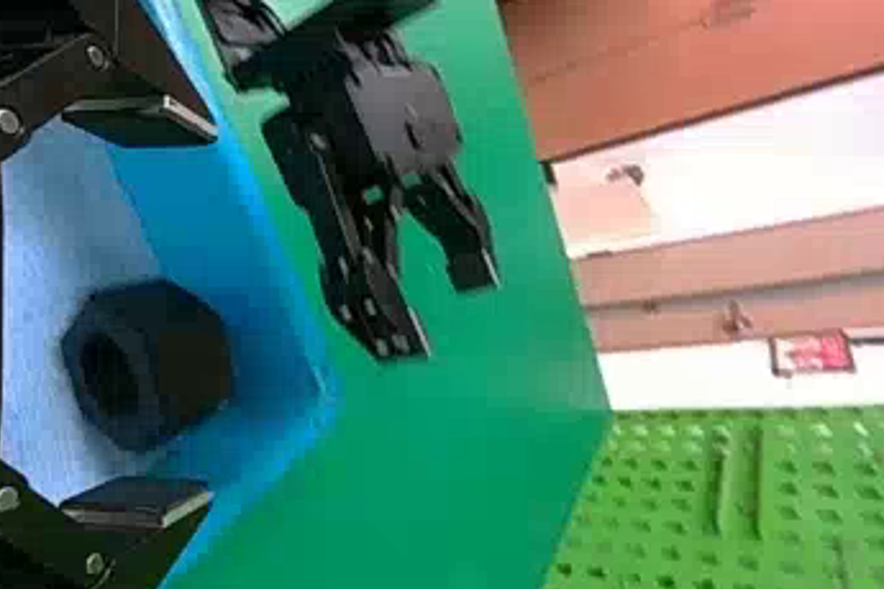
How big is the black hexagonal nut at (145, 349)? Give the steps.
Actual size ~ 10.2 cm
Endpoints: (124, 286), (175, 437)
Size in pixels = sqrt((175 - 124)**2 + (437 - 286)**2) = 159 px
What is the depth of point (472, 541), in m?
0.680
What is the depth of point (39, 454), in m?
0.308
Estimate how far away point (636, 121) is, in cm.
253.3
